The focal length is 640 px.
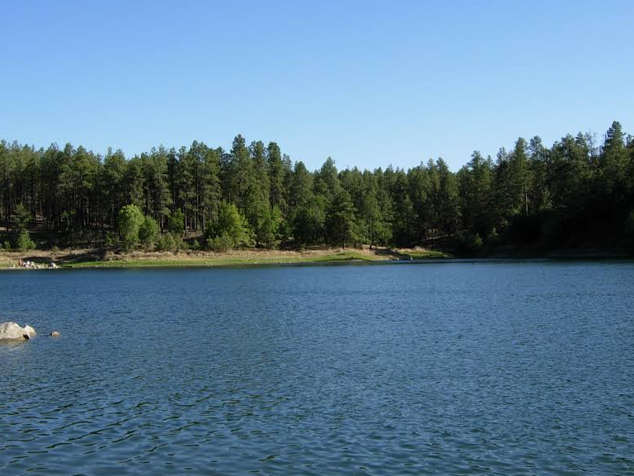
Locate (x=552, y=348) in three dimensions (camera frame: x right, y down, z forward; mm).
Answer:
(12558, 5889, 33934)

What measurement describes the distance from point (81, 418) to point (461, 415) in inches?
511

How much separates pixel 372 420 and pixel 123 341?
22974mm

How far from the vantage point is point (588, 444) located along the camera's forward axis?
18496 mm

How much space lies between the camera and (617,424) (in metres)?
20.3

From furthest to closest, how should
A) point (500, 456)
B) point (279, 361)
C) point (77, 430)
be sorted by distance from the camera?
point (279, 361), point (77, 430), point (500, 456)

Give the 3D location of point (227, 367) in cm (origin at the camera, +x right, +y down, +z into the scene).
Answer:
(-425, 620, 3108)

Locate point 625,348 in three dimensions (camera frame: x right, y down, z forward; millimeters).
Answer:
(16145, 5794, 33257)

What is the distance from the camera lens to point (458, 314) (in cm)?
5010

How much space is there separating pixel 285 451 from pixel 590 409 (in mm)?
10908

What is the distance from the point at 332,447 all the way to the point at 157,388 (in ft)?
34.7

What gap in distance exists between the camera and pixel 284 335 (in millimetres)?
41599

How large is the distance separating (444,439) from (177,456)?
7.78m

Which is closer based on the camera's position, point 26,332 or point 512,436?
point 512,436

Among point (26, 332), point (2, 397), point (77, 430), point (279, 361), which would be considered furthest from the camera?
point (26, 332)

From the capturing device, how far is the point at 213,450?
61.5 ft

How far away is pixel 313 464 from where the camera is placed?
687 inches

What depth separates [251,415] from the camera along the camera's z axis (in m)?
22.6

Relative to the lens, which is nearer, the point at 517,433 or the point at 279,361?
the point at 517,433

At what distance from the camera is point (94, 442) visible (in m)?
19.8

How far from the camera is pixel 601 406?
883 inches

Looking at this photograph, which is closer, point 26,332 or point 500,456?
point 500,456

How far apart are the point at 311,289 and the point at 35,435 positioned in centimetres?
5969
